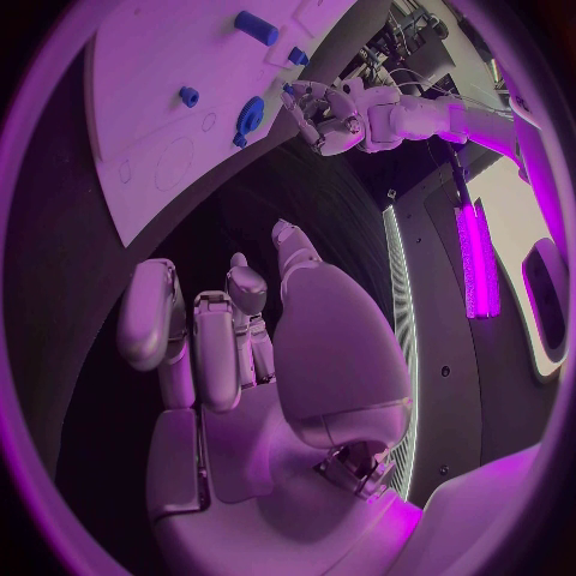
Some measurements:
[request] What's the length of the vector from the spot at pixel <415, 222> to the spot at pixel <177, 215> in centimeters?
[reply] The distance is about 302.4 cm.
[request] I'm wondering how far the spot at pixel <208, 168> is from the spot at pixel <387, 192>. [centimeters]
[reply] roughly 335.5 cm
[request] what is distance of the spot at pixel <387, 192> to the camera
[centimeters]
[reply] 251.6 cm or so.
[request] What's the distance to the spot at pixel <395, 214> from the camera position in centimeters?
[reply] Estimated at 249.2 cm.
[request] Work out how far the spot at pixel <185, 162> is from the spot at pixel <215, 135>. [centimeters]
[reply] Roughly 5.8 cm.
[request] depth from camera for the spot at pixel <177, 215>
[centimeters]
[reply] About 25.8 cm.
